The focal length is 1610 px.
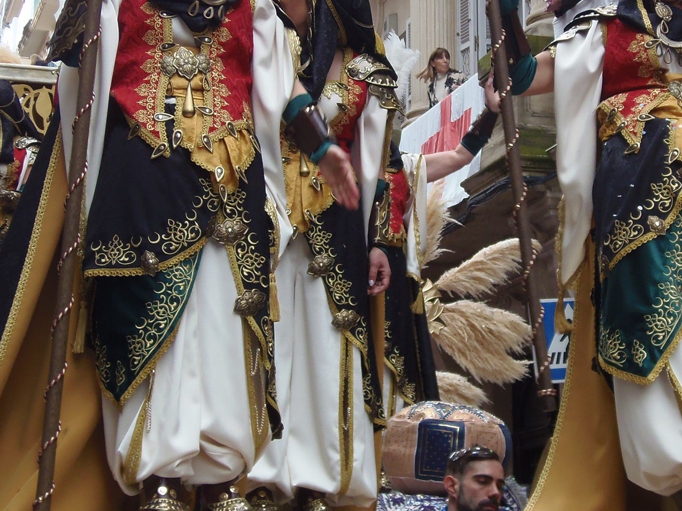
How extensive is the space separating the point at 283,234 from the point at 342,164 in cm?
60

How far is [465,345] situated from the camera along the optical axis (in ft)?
33.6

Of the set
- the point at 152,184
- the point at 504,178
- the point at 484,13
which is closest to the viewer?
the point at 152,184

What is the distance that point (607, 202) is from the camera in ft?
16.2

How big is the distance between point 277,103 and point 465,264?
6.03 meters

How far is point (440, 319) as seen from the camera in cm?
1030

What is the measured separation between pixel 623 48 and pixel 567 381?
1090 millimetres

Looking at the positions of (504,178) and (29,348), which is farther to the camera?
(504,178)

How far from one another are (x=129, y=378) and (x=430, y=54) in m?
14.3

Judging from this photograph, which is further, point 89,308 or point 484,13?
point 484,13

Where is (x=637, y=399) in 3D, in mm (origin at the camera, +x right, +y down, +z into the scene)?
(865, 420, 4698)

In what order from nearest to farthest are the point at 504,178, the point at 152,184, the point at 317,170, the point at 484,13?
the point at 152,184 → the point at 317,170 → the point at 504,178 → the point at 484,13

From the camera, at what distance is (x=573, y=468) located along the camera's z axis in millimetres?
4989

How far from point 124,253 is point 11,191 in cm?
353

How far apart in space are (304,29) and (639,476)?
2196 millimetres

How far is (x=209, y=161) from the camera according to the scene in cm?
480

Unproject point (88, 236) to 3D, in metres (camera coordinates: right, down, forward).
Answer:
(-0.73, -0.06, 4.70)

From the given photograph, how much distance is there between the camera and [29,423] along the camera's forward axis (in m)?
4.72

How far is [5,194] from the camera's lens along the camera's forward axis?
7.61 meters

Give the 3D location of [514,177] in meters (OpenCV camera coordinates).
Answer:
(0.60, -0.27, 5.58)

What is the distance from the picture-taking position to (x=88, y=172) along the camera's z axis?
487 centimetres

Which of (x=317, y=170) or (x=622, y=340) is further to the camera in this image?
(x=317, y=170)

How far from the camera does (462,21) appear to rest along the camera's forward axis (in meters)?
19.2
